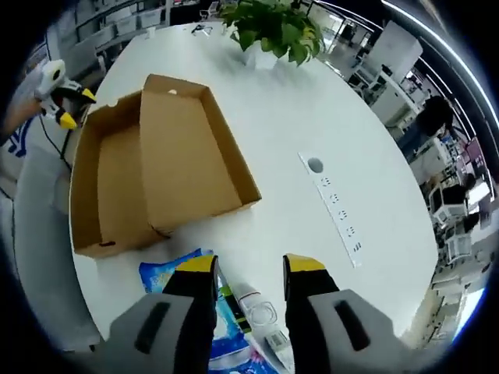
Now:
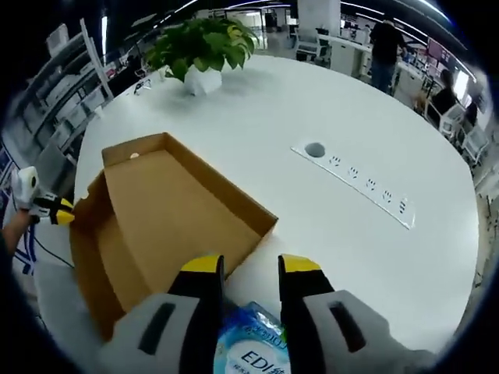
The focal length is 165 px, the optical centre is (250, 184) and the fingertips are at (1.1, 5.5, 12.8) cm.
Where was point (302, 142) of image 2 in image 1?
[309, 154]
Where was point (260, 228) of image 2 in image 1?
[244, 198]
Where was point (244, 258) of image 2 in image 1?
[221, 213]
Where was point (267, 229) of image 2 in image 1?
[248, 201]
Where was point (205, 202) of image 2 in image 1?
[213, 160]
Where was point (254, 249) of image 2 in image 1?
[231, 210]
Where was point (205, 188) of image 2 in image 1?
[218, 147]
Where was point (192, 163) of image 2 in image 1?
[217, 123]
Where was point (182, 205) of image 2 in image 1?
[197, 152]
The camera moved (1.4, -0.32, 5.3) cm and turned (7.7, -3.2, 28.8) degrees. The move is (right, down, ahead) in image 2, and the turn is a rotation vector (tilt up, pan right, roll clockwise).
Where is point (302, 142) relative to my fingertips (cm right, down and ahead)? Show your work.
In image 1: (309, 154)
Lens distortion: small
Without the rotation = (309, 154) rotated by (-7.7, 3.2, -28.8) degrees = (301, 149)
Shift in y = 149 - 142 = 7 px, too small to triangulate
Depth ≈ 31.5 cm
Right of the camera ≈ 10.6 cm
Down from the camera ≈ -8.4 cm
From the fingertips = (right, down, depth) - fingertips = (10.6, -8.4, 31.5) - (1.1, 5.5, 12.8) = (9.5, -13.9, 18.7) cm
If I closed now, would that point be between the fingertips? no
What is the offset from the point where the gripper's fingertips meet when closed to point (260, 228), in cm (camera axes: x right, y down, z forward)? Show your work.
In image 1: (244, 198)
Lens distortion: small
Without the rotation = (244, 198) rotated by (-7.7, 3.2, -28.8) degrees = (266, 219)
Shift in y = 219 - 228 = -9 px, too small to triangulate
Depth ≈ 20.9 cm
Right of the camera ≈ 1.3 cm
Down from the camera ≈ 5.8 cm
From the fingertips = (right, down, depth) - fingertips = (1.3, 5.8, 20.9) - (1.1, 5.5, 12.8) = (0.2, 0.3, 8.1) cm
If I closed now, would that point be between the fingertips? no
